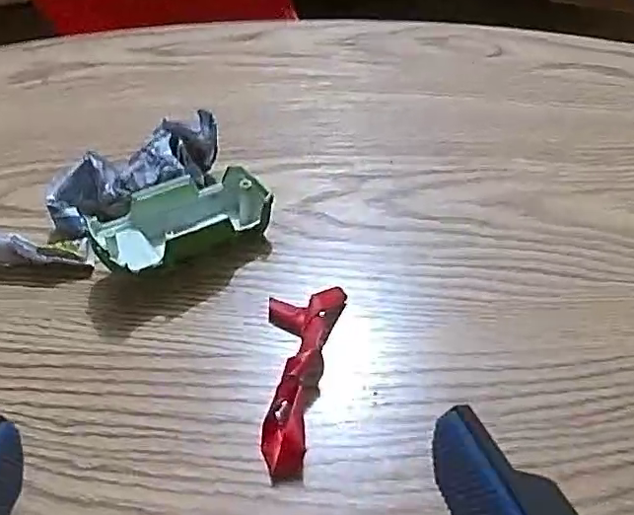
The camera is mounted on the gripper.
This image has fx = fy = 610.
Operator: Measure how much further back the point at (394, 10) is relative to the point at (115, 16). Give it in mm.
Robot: 250 millimetres.
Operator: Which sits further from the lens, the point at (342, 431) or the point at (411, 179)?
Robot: The point at (411, 179).
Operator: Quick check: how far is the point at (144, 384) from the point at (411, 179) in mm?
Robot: 166 millimetres.
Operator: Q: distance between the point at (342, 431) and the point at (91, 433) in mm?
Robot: 92 millimetres.
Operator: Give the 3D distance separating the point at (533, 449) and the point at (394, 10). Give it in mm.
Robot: 862 millimetres.
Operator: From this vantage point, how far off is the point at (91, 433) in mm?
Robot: 204 millimetres.
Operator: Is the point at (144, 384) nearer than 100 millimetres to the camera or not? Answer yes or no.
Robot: No.
